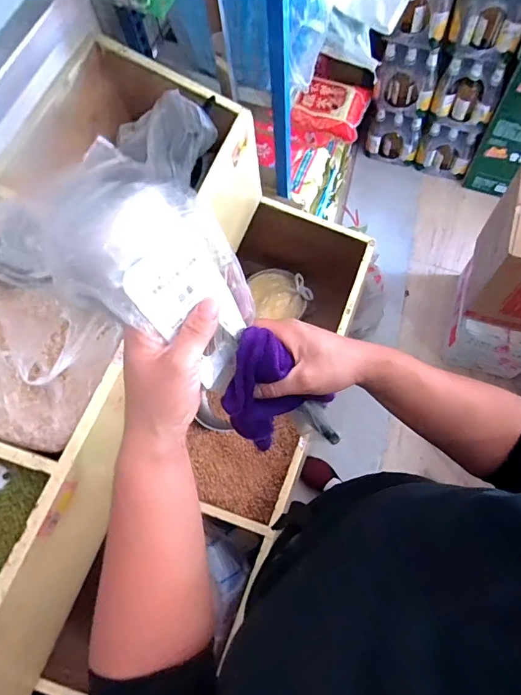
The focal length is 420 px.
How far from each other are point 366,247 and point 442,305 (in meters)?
0.784

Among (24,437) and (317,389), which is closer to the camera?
(317,389)

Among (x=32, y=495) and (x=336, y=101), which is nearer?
(x=32, y=495)

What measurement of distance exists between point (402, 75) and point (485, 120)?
1.107ft

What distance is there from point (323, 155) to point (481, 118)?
27.94 inches

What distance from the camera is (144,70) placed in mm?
812

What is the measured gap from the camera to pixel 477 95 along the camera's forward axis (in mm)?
1442

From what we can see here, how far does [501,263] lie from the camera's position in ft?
3.355

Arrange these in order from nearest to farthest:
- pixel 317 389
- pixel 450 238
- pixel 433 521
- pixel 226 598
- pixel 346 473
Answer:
pixel 433 521, pixel 317 389, pixel 226 598, pixel 346 473, pixel 450 238

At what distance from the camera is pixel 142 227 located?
0.310 metres

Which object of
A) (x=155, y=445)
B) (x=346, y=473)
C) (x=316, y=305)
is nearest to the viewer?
(x=155, y=445)

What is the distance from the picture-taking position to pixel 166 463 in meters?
0.316

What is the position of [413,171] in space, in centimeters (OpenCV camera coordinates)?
(65.4, -73.6, 174.8)

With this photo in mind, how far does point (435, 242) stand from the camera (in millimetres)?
1611

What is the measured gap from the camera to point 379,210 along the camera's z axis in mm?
1761

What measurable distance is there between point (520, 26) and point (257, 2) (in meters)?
1.005

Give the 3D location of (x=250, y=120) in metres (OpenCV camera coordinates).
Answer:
(-0.013, -0.425, 0.821)

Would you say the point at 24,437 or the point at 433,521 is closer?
the point at 433,521

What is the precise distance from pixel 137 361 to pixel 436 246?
1567 mm

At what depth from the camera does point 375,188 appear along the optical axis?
68.73 inches

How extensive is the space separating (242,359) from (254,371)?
0.016 m

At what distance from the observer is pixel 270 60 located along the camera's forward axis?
81.0 cm

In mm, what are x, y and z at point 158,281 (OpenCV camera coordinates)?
(-70, -46, 309)
